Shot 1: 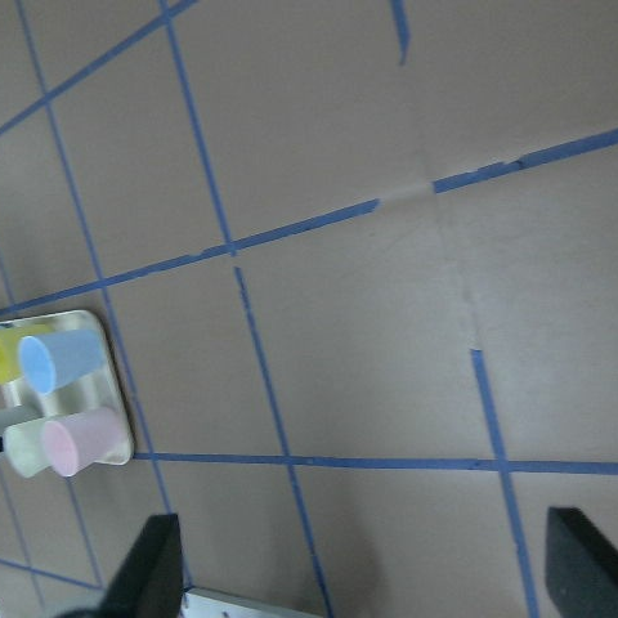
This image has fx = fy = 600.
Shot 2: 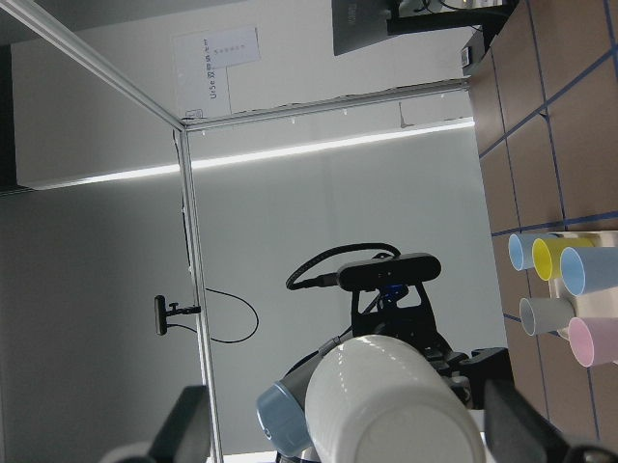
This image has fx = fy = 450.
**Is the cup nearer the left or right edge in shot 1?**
left

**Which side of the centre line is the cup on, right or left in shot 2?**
right

